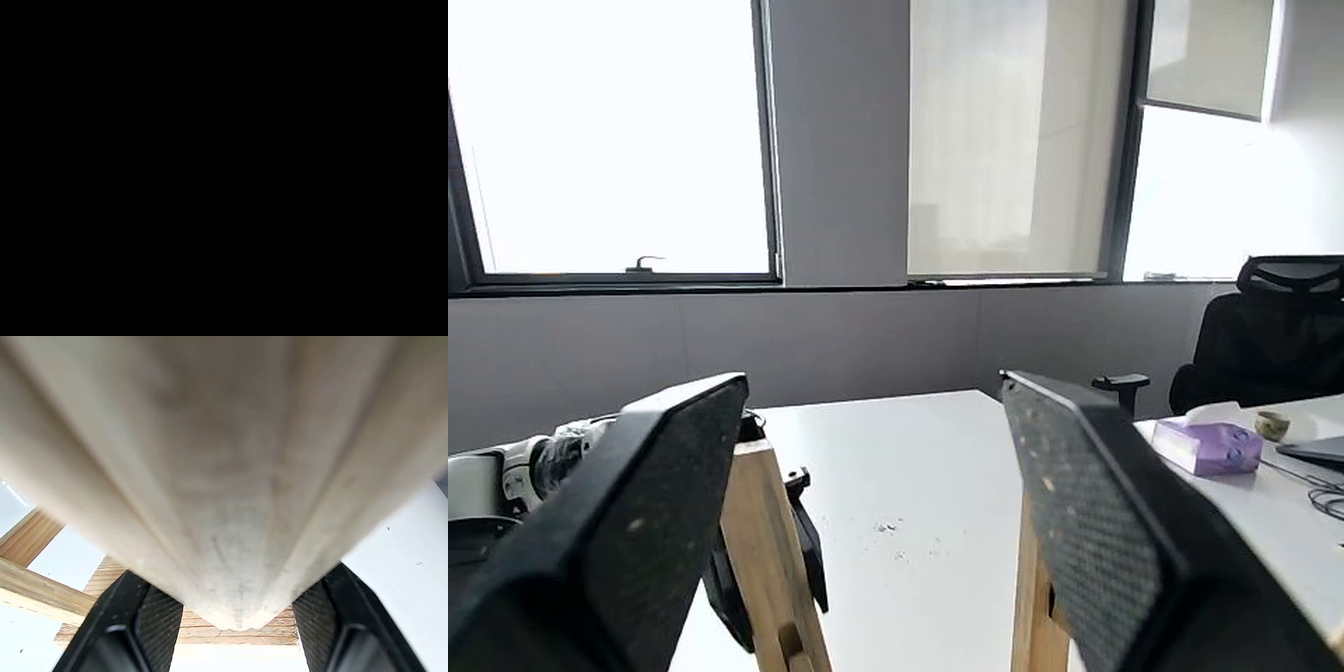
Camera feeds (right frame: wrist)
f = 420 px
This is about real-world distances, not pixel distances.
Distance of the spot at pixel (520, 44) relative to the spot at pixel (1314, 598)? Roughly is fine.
approx. 2048 mm
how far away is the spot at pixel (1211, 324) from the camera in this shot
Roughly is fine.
approx. 1588 mm
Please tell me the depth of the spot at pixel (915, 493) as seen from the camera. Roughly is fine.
approx. 618 mm
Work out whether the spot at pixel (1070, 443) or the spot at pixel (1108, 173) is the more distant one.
the spot at pixel (1108, 173)
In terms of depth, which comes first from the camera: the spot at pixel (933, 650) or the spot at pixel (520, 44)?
the spot at pixel (933, 650)
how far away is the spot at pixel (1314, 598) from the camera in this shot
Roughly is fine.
approx. 423 mm
